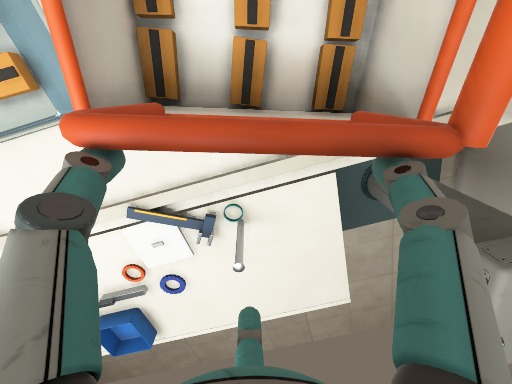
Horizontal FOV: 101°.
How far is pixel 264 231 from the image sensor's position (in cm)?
52.9

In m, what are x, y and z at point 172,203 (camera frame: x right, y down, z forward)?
(-0.192, 0.026, 0.485)

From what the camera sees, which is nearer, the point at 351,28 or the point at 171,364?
the point at 351,28

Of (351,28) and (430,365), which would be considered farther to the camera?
(351,28)

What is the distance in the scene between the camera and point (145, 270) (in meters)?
0.57

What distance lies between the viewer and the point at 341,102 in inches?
15.02

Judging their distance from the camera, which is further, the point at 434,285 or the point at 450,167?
the point at 450,167

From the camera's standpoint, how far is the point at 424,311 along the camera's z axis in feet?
0.19

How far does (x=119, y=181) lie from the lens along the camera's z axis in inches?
18.01

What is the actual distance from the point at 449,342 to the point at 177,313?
29.18 inches

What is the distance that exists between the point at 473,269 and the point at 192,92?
0.42 m

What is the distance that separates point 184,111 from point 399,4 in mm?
333

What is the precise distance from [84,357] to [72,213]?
50 mm

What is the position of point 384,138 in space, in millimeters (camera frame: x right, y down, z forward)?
(72, -30, 118)

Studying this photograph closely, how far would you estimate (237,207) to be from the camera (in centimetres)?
49.6

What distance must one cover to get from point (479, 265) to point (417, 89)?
27.4 cm

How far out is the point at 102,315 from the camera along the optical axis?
2.067 ft

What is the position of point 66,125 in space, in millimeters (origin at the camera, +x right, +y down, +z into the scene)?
(-100, -35, 112)

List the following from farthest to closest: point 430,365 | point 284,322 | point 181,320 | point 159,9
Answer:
1. point 284,322
2. point 181,320
3. point 159,9
4. point 430,365

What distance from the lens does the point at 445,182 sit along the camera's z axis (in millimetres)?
1301

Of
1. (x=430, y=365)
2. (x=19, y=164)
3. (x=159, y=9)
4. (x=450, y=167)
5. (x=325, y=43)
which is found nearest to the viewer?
(x=430, y=365)

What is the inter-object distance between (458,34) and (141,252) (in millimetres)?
665

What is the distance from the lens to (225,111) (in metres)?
0.33
